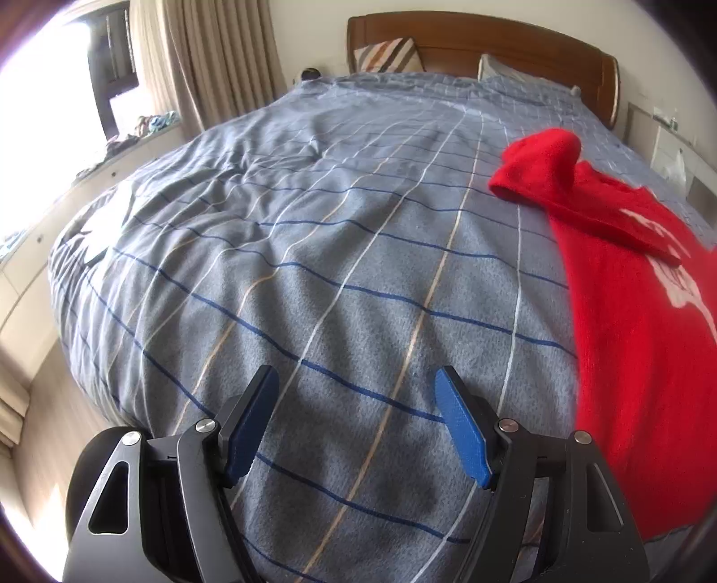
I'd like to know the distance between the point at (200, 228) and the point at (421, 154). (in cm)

approx. 24.8 cm

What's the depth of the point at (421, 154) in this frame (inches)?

approx. 11.1 in

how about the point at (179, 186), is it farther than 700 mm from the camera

no

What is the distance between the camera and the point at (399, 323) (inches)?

approx. 5.2 in

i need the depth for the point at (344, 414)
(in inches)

approx. 4.3 in

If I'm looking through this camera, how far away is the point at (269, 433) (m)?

approx. 0.107 m

